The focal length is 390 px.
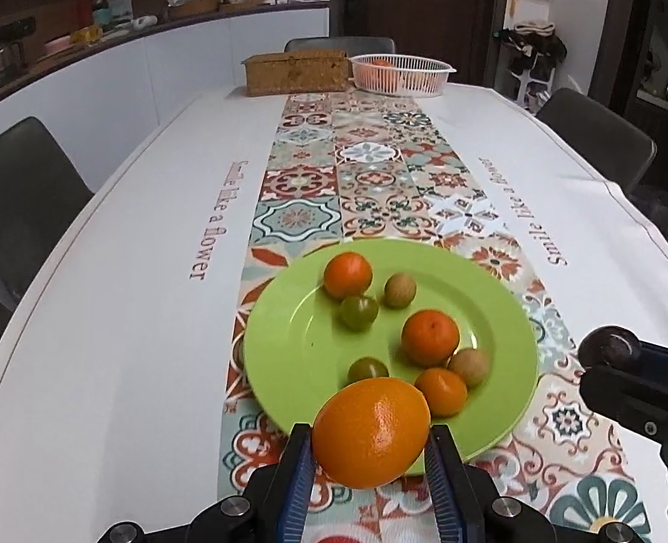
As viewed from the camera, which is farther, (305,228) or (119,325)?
(305,228)

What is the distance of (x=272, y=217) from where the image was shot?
17.51 inches

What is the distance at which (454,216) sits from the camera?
44.0 cm

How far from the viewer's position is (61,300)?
1.176ft

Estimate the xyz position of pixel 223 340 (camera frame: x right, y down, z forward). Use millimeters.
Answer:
(-92, 54, 305)

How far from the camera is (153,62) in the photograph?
62.54 inches

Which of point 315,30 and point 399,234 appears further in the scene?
point 315,30

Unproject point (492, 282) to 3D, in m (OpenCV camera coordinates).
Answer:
(0.138, 0.007, 0.318)

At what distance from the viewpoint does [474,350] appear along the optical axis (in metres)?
0.25

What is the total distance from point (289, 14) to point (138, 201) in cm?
153.2

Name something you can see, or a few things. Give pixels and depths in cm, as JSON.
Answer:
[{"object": "green plate", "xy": [287, 350], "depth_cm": 27.7}, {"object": "wicker box", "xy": [296, 71], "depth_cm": 87.8}, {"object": "patterned runner", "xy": [374, 187], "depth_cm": 49.3}, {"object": "white basket", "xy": [399, 76], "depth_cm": 83.2}]

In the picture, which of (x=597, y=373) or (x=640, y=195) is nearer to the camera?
(x=597, y=373)

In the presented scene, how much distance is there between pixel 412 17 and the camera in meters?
1.93

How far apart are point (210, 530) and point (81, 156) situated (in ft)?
4.76

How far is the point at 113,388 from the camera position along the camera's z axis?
270 millimetres

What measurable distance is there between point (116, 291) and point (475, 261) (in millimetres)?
374

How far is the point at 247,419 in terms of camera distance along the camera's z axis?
0.25 m

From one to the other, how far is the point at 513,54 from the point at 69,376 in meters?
2.38
